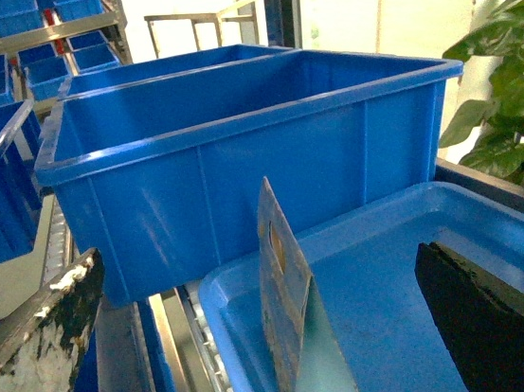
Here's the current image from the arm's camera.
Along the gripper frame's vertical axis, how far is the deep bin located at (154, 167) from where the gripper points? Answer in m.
The gripper should go 0.10m down.
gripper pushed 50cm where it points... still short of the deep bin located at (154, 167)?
No
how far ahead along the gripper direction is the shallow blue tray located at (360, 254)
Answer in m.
Around 0.24m forward.
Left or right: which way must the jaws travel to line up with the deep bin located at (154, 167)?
My answer: left.
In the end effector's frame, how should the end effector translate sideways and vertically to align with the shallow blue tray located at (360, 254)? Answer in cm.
Go 14cm right and 22cm down.
